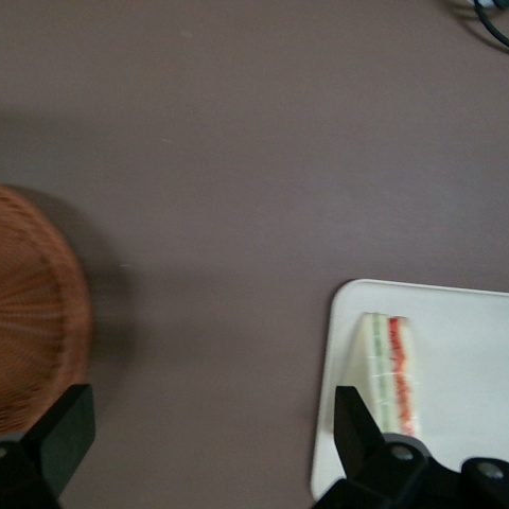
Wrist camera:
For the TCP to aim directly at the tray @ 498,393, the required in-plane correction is 0.30 m right and 0.15 m down.
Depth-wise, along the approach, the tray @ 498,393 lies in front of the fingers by 0.27 m.
